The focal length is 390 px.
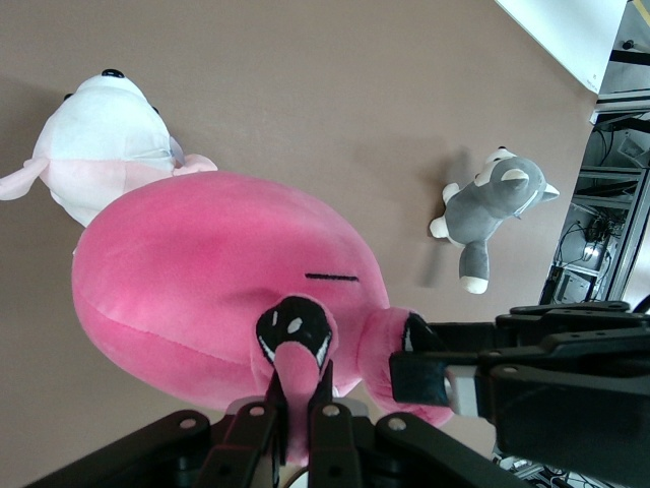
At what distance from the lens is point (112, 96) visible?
11.95 inches

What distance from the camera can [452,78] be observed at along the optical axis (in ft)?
2.380

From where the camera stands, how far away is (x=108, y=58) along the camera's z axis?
0.420m

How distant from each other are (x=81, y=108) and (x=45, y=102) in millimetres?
153

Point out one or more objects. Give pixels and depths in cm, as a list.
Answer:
- pink toy [202, 275]: 18.2 cm

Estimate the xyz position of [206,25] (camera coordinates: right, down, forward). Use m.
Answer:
(-0.146, -0.267, 0.469)

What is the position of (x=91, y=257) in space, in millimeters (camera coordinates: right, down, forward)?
(-112, 4, 185)

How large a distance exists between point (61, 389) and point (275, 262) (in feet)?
1.425

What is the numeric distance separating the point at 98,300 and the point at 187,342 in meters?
0.046

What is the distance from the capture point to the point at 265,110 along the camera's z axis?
534 mm

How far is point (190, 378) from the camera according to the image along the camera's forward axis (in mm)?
176

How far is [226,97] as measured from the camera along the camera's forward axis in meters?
0.501

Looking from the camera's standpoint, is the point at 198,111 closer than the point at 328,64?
Yes

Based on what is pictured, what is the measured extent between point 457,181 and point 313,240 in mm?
674

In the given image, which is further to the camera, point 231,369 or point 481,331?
point 481,331

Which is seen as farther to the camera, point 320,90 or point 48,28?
point 320,90

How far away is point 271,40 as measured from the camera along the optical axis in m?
0.518

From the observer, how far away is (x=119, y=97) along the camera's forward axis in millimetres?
306
